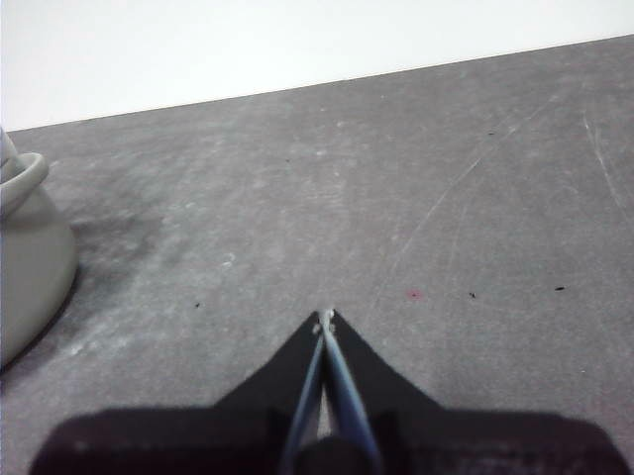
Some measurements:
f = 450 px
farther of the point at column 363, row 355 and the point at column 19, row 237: the point at column 19, row 237
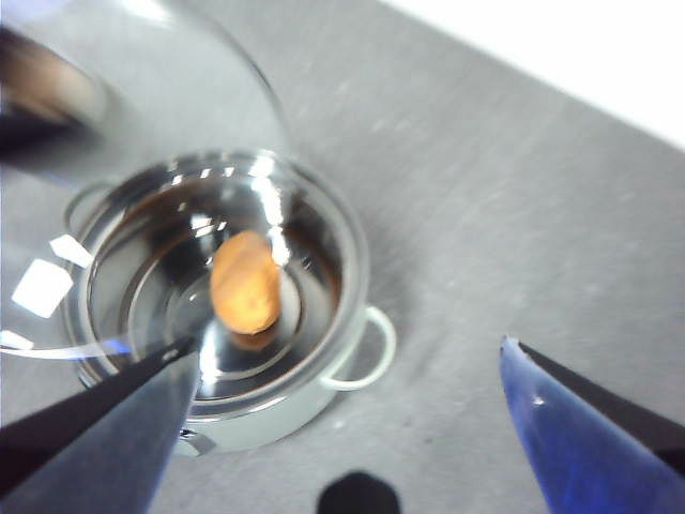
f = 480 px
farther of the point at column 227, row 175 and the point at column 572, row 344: the point at column 572, row 344
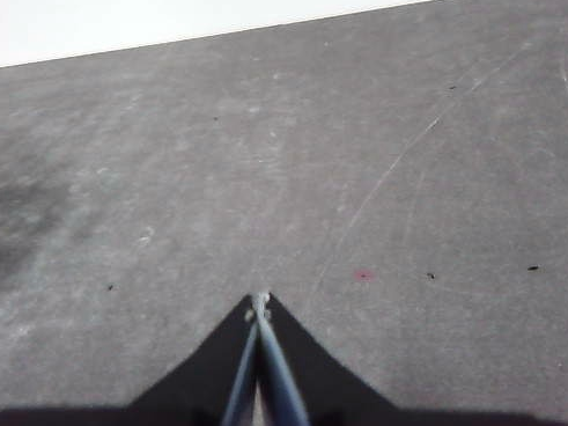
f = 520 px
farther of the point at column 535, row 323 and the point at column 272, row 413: the point at column 535, row 323
